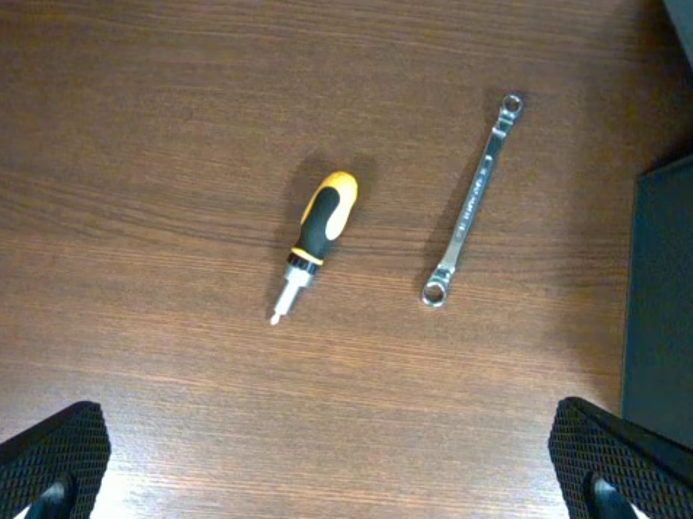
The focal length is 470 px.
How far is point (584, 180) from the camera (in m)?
0.352
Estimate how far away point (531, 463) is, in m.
0.339
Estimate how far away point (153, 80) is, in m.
0.368
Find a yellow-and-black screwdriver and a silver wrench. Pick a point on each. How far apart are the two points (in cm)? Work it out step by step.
Yellow-and-black screwdriver: pixel (326, 212), depth ~ 32.6 cm
Silver wrench: pixel (439, 281), depth ~ 34.2 cm
Offset across the image ~ 9.5 cm
Depth offset = 34.2 - 32.6 = 1.6 cm
Total distance = sqrt(offset across the image**2 + depth offset**2) = sqrt(9.5**2 + 1.6**2) = 9.6 cm
